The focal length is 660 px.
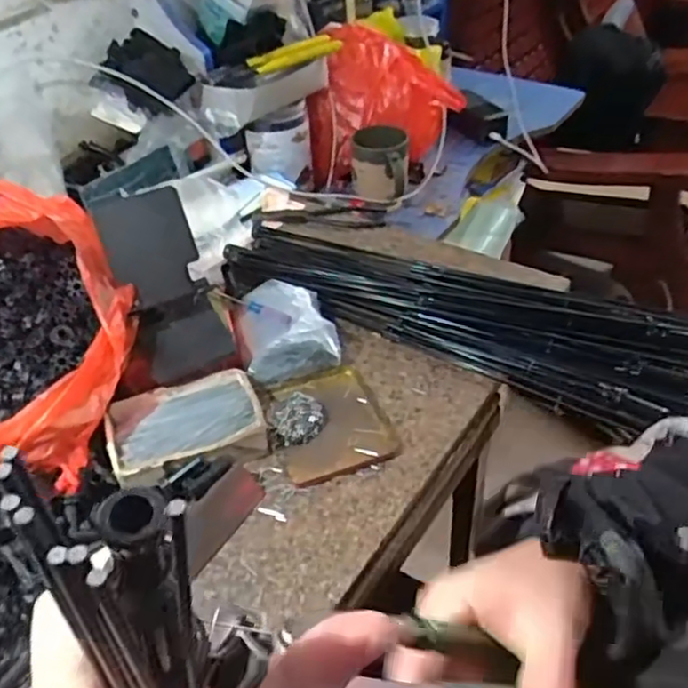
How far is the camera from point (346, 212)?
90.4cm

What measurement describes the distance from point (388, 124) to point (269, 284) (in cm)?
43.9

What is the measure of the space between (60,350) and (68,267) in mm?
87

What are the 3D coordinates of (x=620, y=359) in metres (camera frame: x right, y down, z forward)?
(0.254, 0.014, 0.608)

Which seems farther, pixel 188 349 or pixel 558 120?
pixel 558 120

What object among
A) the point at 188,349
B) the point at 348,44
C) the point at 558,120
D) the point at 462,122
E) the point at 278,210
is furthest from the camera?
the point at 558,120

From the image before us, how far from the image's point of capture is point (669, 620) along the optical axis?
0.311 m

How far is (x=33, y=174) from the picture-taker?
74.9cm

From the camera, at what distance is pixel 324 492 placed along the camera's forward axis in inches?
21.89

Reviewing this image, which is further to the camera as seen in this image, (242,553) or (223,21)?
(223,21)

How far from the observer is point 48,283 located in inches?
23.83

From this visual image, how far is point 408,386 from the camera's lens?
63.6 centimetres

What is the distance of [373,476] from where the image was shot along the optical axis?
0.559 metres

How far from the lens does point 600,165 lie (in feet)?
4.549

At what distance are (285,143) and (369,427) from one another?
513 mm

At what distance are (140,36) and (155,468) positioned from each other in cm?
64.6

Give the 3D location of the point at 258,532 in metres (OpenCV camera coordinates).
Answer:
(-0.068, 0.150, 0.527)

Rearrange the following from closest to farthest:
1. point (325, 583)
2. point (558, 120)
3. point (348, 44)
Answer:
point (325, 583) → point (348, 44) → point (558, 120)

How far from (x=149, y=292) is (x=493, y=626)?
44.3cm

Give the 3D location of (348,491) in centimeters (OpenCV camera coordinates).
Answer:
(0.4, 12.3, 55.4)

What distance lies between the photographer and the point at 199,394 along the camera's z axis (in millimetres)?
614

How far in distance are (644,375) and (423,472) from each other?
0.223m

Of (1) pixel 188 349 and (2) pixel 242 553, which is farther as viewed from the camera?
(1) pixel 188 349
